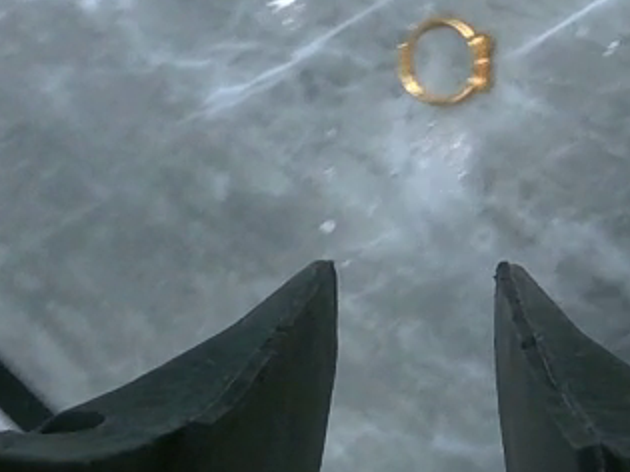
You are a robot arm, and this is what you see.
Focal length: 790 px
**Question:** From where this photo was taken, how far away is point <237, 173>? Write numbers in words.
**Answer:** nine inches

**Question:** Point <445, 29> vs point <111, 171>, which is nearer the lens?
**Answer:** point <445, 29>

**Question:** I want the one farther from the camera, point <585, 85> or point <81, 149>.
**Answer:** point <81, 149>

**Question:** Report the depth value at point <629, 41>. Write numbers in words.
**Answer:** seven inches

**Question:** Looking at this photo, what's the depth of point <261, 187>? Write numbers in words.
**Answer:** nine inches

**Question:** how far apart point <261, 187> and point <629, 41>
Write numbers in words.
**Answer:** four inches

